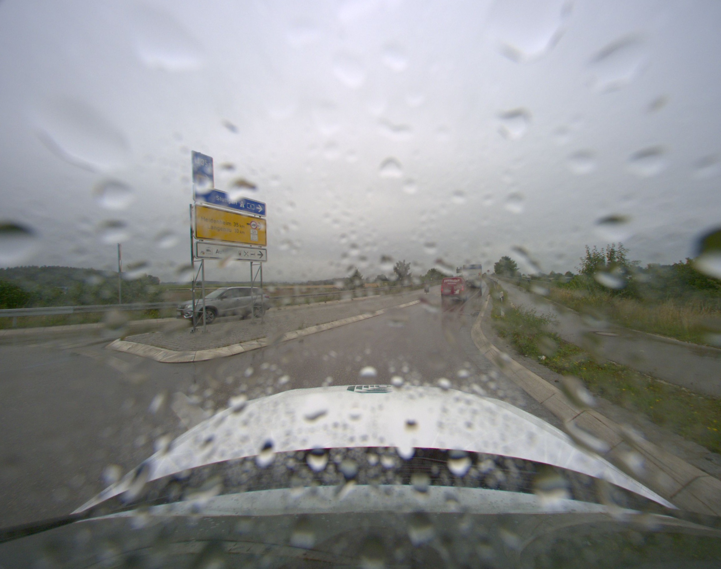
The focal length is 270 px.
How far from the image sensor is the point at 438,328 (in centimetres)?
961

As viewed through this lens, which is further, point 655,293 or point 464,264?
point 464,264

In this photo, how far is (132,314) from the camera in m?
13.7

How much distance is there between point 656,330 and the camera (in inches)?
276

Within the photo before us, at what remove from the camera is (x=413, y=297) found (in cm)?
2300

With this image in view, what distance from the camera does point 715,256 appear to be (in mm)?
13312

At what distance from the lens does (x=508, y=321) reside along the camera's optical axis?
8183mm

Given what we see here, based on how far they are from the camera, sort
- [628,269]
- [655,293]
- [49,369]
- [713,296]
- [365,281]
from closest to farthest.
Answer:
[49,369]
[713,296]
[655,293]
[628,269]
[365,281]

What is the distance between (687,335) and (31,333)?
21.3m

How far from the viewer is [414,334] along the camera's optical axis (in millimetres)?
8457

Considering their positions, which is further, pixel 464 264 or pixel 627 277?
pixel 464 264

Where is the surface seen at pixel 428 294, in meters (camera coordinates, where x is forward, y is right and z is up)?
(27.18, 6.31, -1.18)

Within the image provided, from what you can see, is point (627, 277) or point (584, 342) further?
point (627, 277)

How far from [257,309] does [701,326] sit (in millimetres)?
15432

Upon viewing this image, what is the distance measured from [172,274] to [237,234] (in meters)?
2.19

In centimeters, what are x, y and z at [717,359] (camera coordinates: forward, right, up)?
(555, 723, -157)

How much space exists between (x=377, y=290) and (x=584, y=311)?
23.0m

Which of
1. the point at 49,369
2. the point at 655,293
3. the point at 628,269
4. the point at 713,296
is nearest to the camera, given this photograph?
the point at 49,369

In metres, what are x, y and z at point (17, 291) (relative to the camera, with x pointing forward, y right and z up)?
(15.25, -19.69, -0.46)

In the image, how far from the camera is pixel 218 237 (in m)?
8.26

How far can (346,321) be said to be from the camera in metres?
11.0

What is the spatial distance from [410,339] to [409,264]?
43.6 m

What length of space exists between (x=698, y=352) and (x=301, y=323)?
29.8 feet
